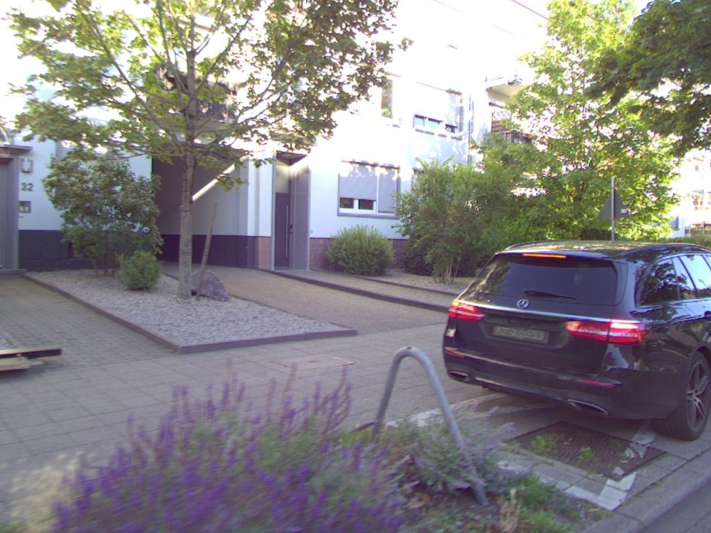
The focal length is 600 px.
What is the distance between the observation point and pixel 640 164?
18103 millimetres

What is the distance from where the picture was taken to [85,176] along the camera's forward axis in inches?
441

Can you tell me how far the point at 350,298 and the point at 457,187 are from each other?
495cm

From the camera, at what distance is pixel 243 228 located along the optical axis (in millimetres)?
16456

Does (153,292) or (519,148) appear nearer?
(153,292)

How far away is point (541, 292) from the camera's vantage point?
4.64 metres

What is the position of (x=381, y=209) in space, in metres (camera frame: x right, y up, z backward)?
(0.85, 1.82, -19.88)

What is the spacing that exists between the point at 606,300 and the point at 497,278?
892 millimetres

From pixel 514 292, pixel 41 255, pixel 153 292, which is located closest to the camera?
pixel 514 292

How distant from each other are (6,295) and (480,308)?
8.27m

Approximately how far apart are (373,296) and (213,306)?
4219 mm

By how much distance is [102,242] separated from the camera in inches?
466

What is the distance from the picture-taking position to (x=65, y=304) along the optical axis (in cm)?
921

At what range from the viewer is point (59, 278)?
1161 centimetres

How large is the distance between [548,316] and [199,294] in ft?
22.3

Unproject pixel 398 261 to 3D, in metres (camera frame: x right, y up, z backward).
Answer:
(1.44, 0.15, -20.40)

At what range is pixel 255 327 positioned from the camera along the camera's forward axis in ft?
27.2

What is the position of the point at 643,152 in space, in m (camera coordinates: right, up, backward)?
(8.67, 3.31, -18.50)

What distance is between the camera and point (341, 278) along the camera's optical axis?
15.4 m

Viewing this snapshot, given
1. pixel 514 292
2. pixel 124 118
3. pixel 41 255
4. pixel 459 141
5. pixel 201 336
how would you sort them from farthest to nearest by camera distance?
pixel 459 141 > pixel 41 255 > pixel 124 118 > pixel 201 336 > pixel 514 292

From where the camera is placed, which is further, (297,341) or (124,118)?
(124,118)

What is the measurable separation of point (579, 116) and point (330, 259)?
10.3 m

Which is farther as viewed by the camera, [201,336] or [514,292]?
[201,336]
